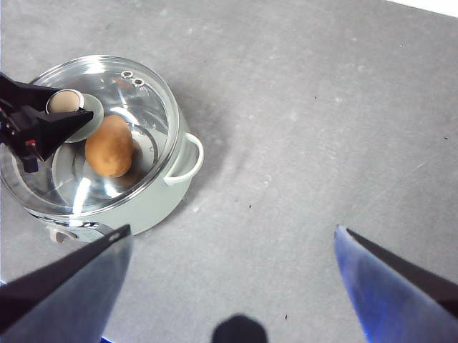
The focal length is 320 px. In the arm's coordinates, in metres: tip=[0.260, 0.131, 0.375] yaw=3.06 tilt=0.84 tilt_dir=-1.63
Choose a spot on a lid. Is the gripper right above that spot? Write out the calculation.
Lid: at (66, 187)
Where the gripper would land: (236, 305)
Gap right in the image ≈ -0.256 m
Gap up in the image ≈ 0.159 m
Image right, in the arm's axes = (cos(yaw), sin(yaw)) = (cos(3.06), sin(3.06)) = (-0.997, 0.082)
Image up, in the arm's axes = (-sin(yaw), cos(yaw)) = (-0.082, -0.997)
Move = gap right * image right + gap up * image up = -0.256 * (-0.997, 0.082) + 0.159 * (-0.082, -0.997) = (0.242, -0.180) m
New position = tip + move = (0.260, 0.131) + (0.242, -0.180) = (0.502, -0.049) m
Length of the move = sqrt(0.242^2 + (-0.180)^2) = 0.302 m
Lined up (within 0.02 m)? 0.302 >= 0.02, so no
